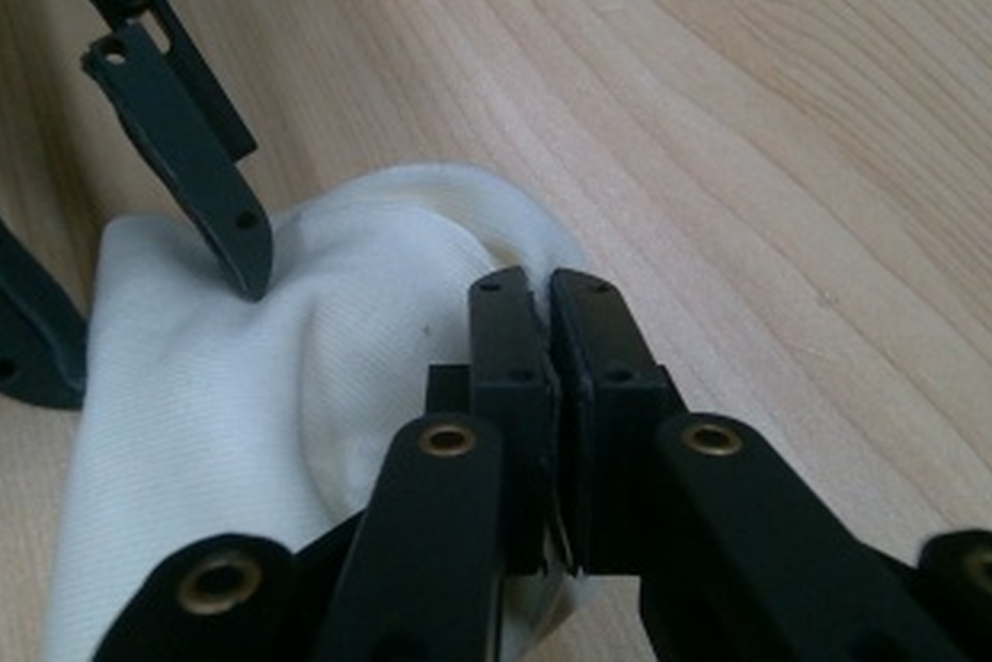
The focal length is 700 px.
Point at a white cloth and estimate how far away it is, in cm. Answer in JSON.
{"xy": [251, 404], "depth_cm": 7.7}
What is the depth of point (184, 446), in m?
0.074
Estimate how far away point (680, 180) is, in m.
0.143
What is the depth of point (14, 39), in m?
0.145
